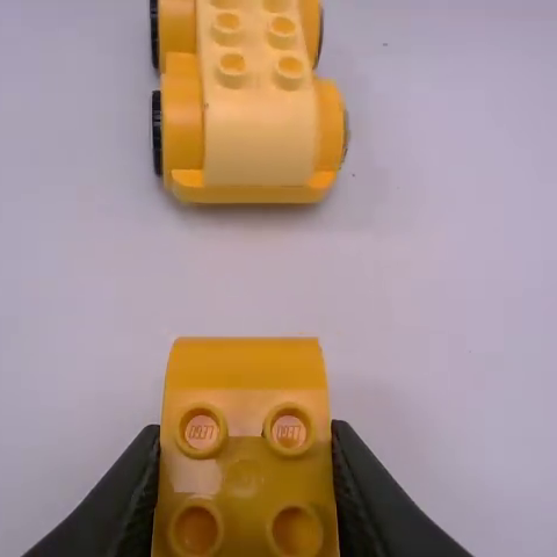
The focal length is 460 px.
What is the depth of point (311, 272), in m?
0.151
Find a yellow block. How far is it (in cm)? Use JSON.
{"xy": [245, 478], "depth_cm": 7.9}
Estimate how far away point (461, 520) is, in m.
0.127
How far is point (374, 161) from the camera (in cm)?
17.2
